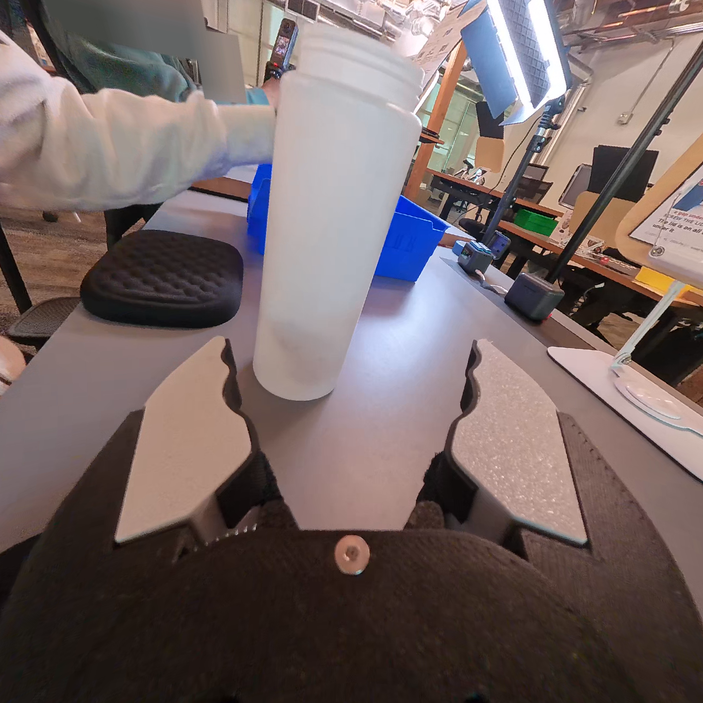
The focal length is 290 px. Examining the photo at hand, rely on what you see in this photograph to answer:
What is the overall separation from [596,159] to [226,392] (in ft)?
7.130

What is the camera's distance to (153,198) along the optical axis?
1.230 ft

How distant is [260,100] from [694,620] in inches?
35.99

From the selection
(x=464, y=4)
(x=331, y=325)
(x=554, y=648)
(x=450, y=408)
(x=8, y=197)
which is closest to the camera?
(x=554, y=648)

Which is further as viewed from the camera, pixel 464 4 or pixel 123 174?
pixel 464 4

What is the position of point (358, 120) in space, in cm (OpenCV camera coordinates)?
(0.3, -10.0, 12.7)

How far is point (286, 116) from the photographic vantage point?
136 mm

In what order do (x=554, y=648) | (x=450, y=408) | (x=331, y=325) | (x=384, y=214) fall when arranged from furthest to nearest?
(x=450, y=408), (x=331, y=325), (x=384, y=214), (x=554, y=648)

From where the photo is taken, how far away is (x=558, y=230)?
6.258 feet

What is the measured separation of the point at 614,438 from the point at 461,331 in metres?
0.196

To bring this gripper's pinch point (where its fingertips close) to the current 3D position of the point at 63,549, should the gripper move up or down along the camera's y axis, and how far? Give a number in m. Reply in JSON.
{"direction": "down", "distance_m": 0.044}

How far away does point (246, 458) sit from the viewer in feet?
0.231

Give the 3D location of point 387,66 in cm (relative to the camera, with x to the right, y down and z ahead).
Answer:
(1.5, -11.7, 12.1)

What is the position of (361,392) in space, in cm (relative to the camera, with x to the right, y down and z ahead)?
(0.9, 3.5, 25.4)

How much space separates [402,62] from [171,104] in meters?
0.362

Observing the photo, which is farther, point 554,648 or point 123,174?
point 123,174

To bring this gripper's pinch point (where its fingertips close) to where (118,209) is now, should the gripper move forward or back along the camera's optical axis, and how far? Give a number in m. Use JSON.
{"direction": "forward", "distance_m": 0.720}

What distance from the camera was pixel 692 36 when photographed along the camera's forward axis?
3412 mm

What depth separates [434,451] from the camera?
224mm

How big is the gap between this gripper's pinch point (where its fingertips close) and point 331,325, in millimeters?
48

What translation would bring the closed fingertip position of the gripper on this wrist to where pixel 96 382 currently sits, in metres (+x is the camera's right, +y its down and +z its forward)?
(-0.163, 0.028, 0.046)

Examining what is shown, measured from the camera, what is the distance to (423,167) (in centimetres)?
466.3

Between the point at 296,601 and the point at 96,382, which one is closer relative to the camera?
the point at 296,601

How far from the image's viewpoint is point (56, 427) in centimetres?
16.2

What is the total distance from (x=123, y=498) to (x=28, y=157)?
1.315 feet

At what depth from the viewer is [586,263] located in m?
1.539

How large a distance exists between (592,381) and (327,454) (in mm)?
383
